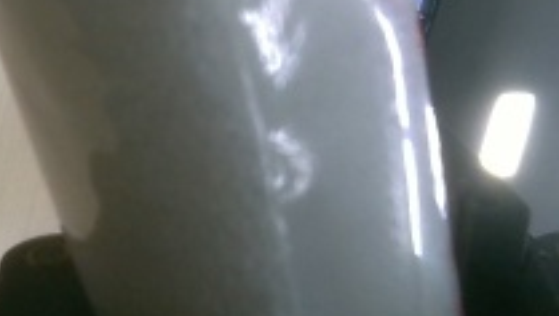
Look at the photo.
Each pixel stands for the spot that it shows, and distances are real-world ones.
- the point at column 1, row 175 ↔ the point at column 482, row 4 distance: 3.54 metres.
- closer to camera (the point at column 1, row 175 vs the point at column 496, row 54): The point at column 1, row 175.
- depth of the point at column 172, row 215: 0.06 metres.
